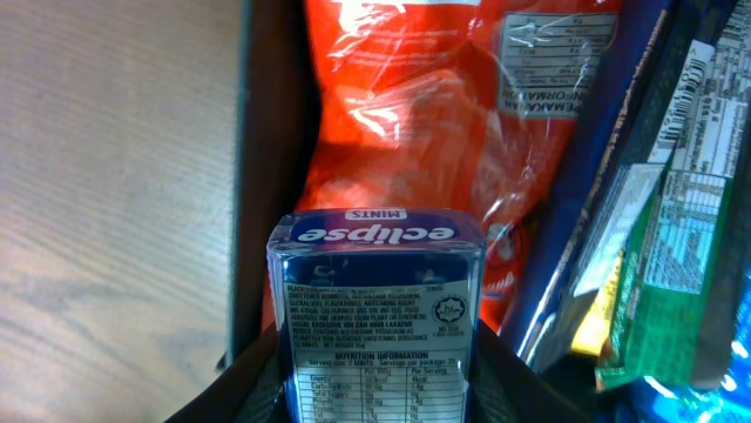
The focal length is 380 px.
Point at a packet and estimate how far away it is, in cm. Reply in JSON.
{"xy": [377, 268], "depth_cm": 6.7}
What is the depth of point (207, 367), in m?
0.252
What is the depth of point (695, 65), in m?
0.094
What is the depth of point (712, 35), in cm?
9.4
